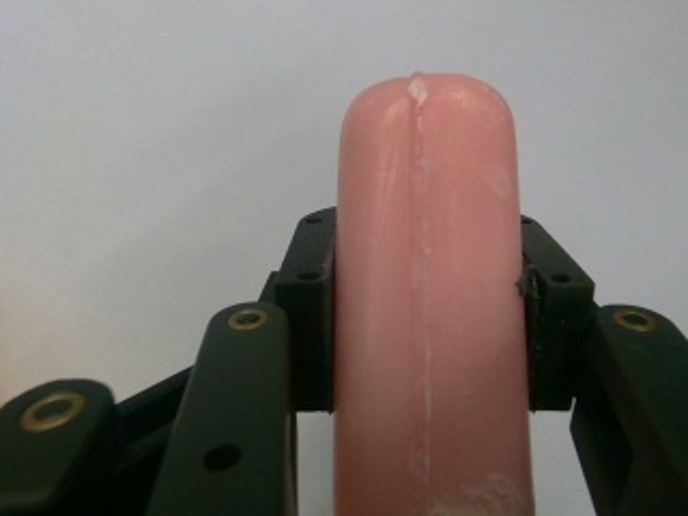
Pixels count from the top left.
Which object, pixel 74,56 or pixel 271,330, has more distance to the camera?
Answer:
Pixel 74,56.
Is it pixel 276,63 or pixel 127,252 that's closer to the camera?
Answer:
Pixel 127,252.
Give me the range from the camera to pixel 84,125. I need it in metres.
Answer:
Around 0.228 m.
